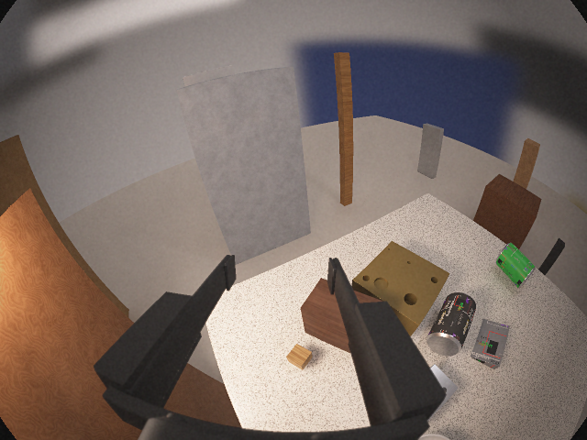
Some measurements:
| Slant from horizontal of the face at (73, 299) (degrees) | 90° |
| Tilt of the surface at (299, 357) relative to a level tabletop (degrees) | 1° |
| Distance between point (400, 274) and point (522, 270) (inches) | 14 inches |
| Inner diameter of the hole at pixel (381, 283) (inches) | 1 inch |
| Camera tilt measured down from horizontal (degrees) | 37° |
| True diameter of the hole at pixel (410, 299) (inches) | 1 inch |
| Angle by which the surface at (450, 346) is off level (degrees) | 90° |
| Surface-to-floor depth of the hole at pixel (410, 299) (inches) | 1 inch |
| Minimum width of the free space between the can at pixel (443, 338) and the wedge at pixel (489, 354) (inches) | 2 inches |
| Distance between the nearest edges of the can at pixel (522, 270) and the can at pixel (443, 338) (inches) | 8 inches |
